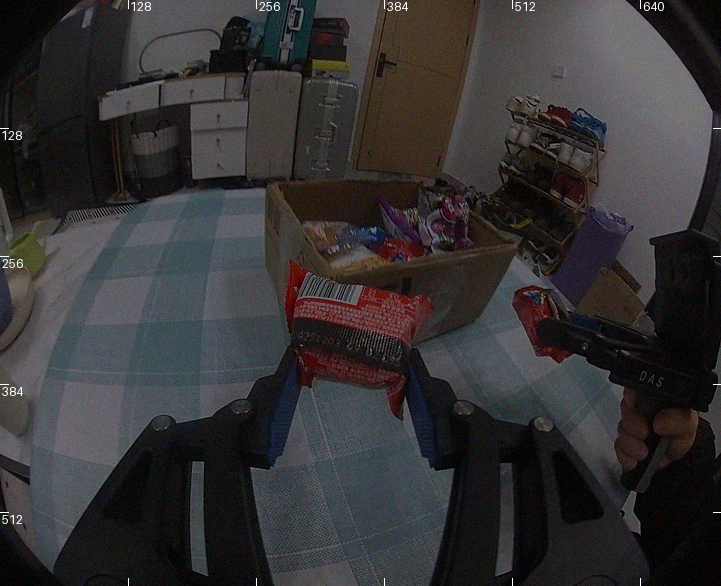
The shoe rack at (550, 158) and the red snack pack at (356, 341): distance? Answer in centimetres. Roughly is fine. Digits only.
231
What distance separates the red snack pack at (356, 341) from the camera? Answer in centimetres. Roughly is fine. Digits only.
11
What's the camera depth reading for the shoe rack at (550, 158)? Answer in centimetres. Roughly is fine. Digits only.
156
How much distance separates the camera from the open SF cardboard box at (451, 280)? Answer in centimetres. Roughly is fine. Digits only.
25
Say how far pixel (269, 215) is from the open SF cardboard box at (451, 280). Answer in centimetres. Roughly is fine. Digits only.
20
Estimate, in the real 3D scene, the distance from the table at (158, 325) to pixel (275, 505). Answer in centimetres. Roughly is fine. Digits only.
22
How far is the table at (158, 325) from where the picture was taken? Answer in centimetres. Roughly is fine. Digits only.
25
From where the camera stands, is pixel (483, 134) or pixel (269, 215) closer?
pixel (269, 215)
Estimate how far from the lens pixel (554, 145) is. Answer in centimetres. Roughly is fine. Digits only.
149
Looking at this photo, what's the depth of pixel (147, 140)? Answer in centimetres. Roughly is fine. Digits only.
131
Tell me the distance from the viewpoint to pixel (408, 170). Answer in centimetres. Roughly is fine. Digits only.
285
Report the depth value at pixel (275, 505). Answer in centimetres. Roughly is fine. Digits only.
15
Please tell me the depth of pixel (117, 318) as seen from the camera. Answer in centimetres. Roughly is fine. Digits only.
24
